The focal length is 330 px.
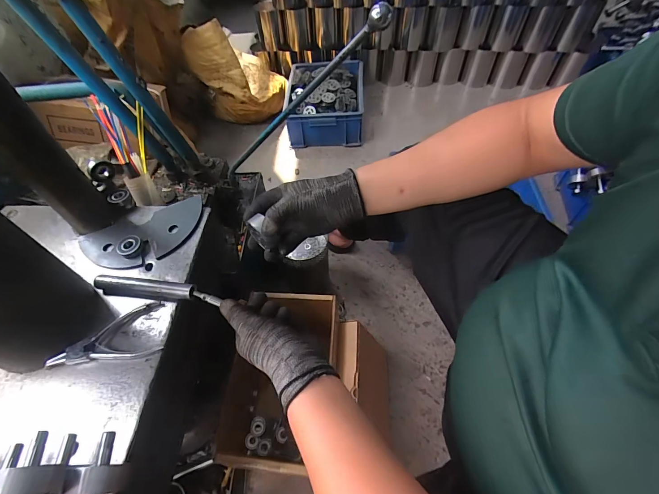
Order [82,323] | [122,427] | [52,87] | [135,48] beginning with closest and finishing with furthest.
[122,427] < [82,323] < [52,87] < [135,48]

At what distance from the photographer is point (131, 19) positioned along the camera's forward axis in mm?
917

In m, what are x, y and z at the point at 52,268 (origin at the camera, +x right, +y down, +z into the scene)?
(-0.348, 0.026, 0.396)

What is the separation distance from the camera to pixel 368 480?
0.877 ft

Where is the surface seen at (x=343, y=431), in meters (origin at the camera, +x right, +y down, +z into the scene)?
(0.011, 0.162, 0.296)

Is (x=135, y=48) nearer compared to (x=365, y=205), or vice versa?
(x=365, y=205)

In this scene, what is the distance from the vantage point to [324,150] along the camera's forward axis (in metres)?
1.316

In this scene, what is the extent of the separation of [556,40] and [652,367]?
5.492ft

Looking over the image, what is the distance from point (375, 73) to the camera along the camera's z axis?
1.618m

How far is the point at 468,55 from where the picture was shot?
1492mm

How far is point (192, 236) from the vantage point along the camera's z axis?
500 millimetres

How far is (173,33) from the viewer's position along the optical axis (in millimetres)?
1079

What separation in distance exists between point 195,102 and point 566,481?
155.9cm

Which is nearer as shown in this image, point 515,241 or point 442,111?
point 515,241

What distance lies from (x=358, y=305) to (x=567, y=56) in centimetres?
144.7

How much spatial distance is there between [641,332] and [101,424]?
494 millimetres

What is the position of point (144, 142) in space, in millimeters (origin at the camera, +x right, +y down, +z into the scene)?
(-346, -196, 595)

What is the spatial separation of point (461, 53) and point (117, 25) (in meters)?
1.340

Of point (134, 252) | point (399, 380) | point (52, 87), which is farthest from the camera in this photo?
point (399, 380)

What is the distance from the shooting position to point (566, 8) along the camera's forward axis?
1.309 meters

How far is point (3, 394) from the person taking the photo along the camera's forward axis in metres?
0.375

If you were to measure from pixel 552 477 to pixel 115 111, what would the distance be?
0.731 m

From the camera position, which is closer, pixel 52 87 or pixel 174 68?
pixel 52 87
